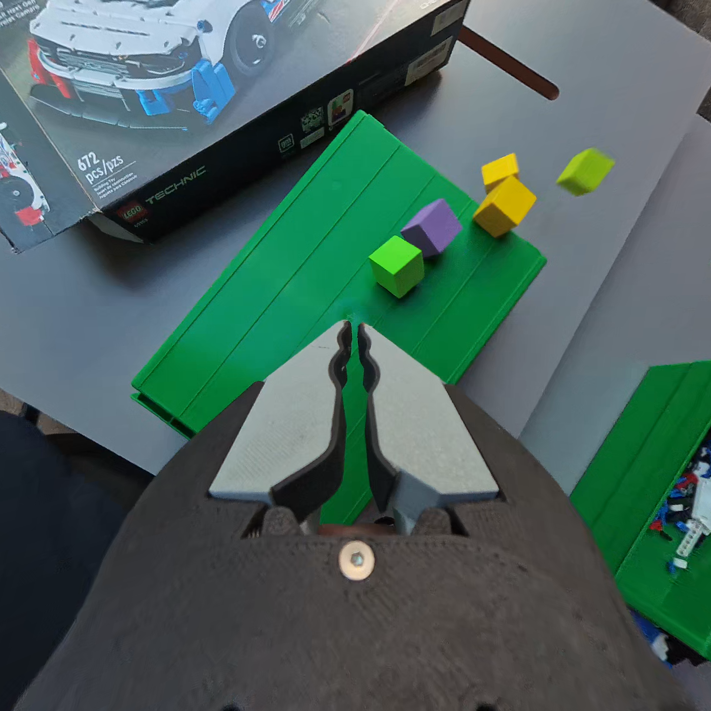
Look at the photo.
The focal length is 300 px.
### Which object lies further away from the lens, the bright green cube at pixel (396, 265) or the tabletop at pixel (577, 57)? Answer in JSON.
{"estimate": "tabletop"}

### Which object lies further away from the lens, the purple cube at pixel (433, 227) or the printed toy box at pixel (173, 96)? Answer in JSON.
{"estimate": "printed toy box"}

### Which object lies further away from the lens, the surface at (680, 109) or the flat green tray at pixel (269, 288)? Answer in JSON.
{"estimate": "surface at (680, 109)"}

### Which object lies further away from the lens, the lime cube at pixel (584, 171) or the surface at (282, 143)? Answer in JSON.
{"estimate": "surface at (282, 143)"}

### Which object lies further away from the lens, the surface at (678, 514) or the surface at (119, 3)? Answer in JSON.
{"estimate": "surface at (678, 514)"}

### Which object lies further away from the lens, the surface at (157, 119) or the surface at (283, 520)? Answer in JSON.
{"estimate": "surface at (157, 119)"}

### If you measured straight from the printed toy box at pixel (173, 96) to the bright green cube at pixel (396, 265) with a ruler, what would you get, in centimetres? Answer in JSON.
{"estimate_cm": 24.4}

